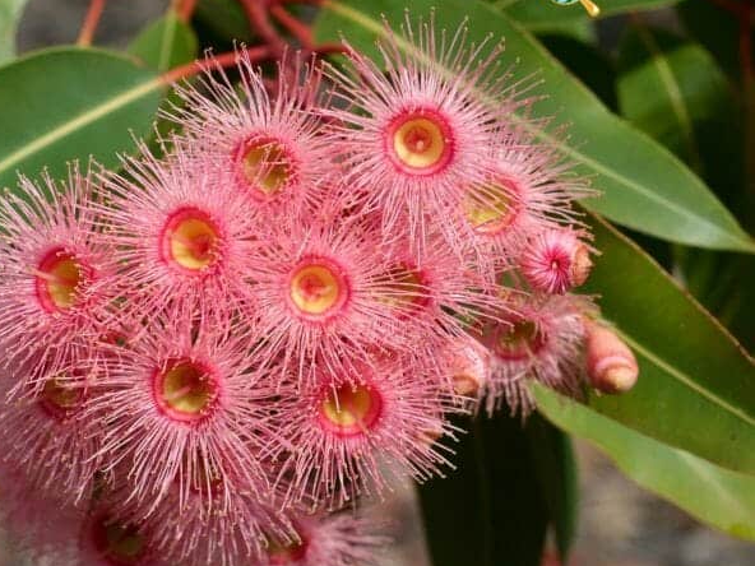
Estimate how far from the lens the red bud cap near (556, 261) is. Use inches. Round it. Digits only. 12
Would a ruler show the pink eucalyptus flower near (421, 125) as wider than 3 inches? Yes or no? No
